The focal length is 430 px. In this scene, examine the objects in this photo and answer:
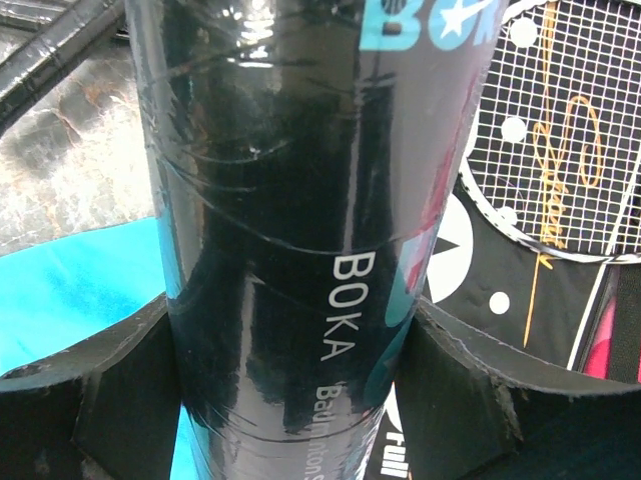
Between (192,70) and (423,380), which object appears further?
(423,380)

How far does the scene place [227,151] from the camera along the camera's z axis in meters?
0.07

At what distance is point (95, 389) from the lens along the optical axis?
68mm

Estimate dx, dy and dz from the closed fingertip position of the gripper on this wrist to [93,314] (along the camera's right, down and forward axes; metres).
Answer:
(-0.134, 0.030, 0.118)

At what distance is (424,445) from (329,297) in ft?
0.17

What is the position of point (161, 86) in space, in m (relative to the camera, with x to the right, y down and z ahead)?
(-0.025, -0.024, 0.066)

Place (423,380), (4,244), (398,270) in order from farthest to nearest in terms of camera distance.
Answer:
(4,244)
(423,380)
(398,270)

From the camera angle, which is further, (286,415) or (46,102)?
(46,102)

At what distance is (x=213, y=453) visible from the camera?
119 millimetres

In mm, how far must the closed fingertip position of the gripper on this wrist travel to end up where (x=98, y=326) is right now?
180

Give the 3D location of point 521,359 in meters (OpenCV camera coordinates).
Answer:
(0.038, 0.023, 0.084)

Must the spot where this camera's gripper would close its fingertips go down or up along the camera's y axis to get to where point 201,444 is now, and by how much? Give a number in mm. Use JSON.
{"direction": "down", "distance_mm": 42}

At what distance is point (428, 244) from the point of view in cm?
8.9

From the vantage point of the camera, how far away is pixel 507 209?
32.4 centimetres

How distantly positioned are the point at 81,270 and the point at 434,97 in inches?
10.57

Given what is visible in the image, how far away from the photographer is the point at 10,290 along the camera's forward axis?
253 millimetres

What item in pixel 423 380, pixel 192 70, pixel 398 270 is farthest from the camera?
pixel 423 380

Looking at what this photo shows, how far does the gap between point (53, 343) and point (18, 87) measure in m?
0.15

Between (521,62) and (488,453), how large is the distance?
32.6 cm

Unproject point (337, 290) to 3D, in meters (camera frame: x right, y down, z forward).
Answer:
(0.003, 0.009, 0.080)

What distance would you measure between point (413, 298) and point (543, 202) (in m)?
0.27

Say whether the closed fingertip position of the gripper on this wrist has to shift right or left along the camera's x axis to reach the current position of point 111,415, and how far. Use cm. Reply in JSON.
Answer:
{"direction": "left", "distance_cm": 2.7}

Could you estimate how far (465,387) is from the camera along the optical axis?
8.0 cm

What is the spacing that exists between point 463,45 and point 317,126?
0.02 metres

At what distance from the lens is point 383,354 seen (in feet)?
0.33

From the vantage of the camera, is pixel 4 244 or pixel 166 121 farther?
pixel 4 244

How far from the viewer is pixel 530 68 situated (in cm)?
32.6
